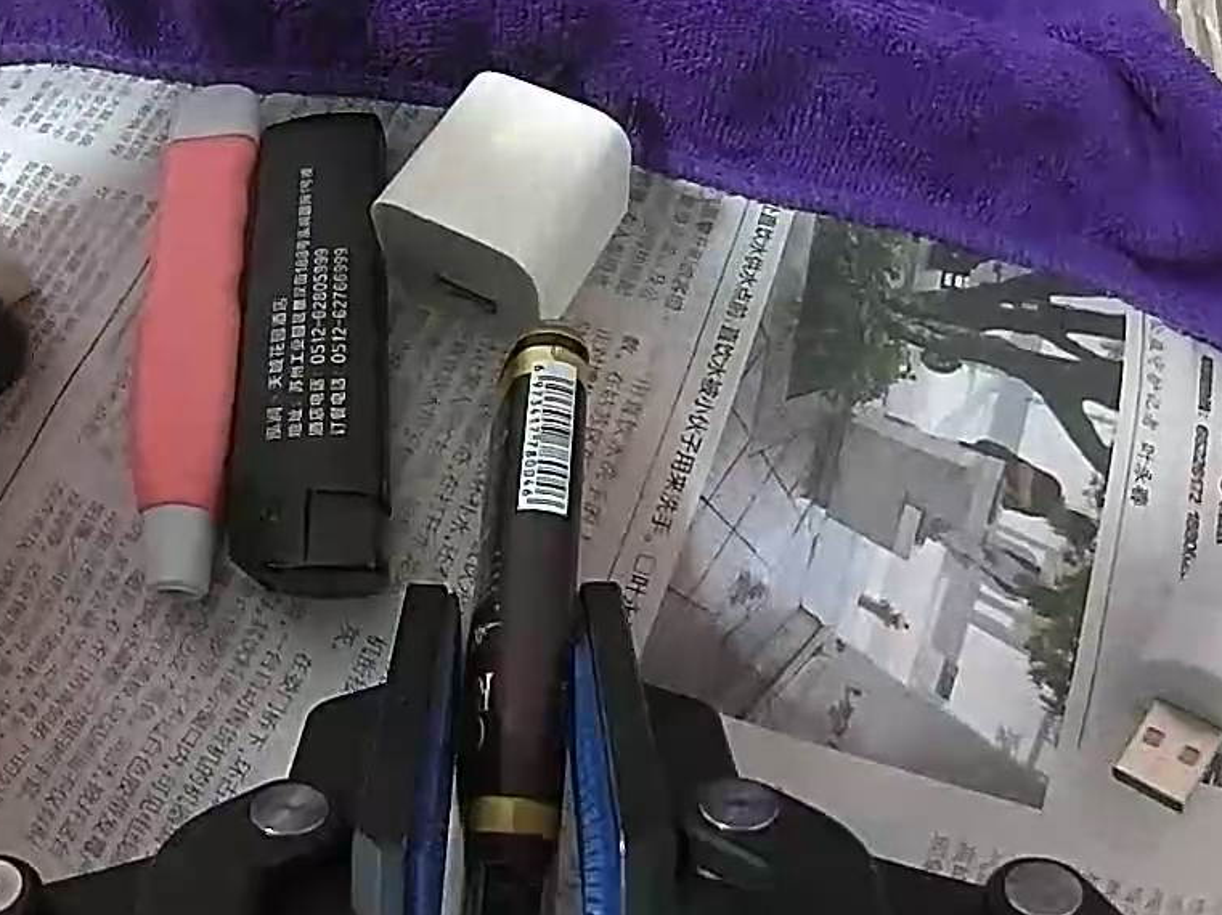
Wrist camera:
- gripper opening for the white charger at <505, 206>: 30mm
